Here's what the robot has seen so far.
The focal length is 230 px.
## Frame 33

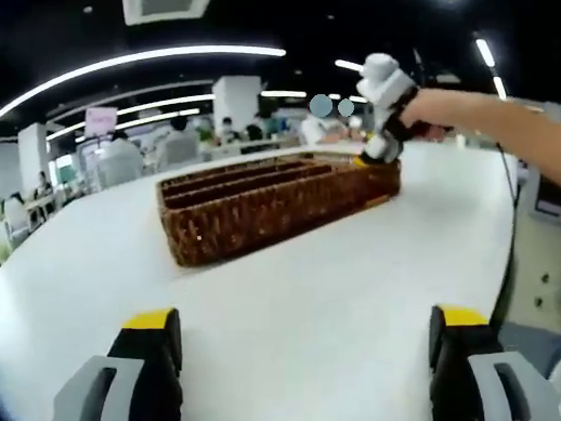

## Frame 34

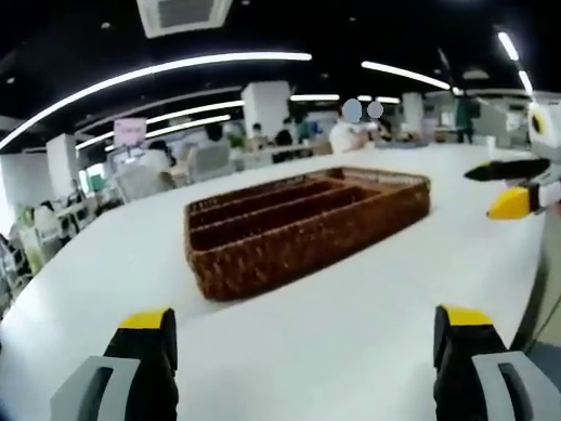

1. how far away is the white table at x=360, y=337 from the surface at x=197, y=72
4.728m
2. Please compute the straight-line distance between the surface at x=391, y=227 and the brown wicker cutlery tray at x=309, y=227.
0.126m
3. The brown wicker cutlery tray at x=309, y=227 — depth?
0.224m
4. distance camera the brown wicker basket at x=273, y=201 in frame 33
0.221m
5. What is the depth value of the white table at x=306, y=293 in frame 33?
0.146m
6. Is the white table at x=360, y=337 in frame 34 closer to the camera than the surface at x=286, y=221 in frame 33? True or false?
true
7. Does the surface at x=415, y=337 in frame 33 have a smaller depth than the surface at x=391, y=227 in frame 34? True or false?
true
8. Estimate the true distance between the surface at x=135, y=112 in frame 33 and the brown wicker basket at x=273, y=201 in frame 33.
5.522m
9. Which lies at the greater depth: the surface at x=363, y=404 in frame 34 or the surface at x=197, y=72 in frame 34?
the surface at x=197, y=72 in frame 34
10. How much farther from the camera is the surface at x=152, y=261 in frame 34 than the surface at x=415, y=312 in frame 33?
0.199m
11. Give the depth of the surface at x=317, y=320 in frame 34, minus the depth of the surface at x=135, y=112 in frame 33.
-3.899m
